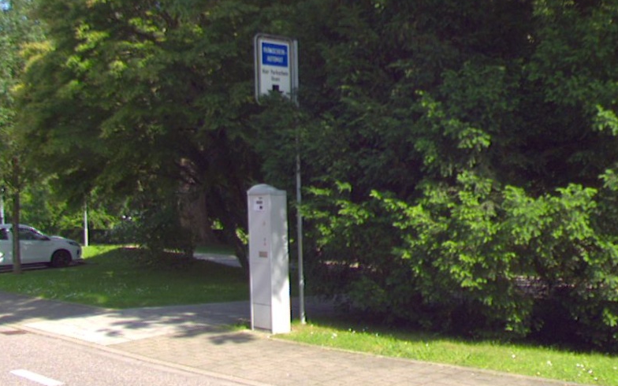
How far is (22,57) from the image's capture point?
66.1 feet

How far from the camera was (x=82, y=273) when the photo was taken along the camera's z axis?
80.1 ft

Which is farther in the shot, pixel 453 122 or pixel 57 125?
pixel 57 125

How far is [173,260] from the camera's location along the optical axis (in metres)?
25.7

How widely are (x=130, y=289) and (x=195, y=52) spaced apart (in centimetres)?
589

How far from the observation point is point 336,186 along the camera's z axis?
9.47 meters

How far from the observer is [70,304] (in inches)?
564

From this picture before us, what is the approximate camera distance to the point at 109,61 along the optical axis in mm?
14616

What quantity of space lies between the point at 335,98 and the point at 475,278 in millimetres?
4040

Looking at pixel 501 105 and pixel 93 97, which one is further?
pixel 93 97

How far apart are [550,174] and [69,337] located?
253 inches

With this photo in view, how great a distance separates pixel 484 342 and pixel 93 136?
10.1 m

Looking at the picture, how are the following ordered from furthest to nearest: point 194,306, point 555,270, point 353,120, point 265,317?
point 194,306 > point 265,317 > point 353,120 > point 555,270

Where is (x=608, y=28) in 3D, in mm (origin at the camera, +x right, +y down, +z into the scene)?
(2957, -1579, 7592)

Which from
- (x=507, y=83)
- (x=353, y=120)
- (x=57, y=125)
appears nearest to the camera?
(x=507, y=83)

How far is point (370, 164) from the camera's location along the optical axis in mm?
8946

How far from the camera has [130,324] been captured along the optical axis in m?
11.1

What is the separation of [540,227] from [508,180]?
119cm

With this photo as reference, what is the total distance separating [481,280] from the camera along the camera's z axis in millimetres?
7676

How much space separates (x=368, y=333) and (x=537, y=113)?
131 inches

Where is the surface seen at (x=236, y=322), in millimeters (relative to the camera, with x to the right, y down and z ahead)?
(-986, 1761, 11043)

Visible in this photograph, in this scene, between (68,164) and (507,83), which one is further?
(68,164)

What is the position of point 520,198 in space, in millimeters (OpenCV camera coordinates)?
(2028, 52, 7396)
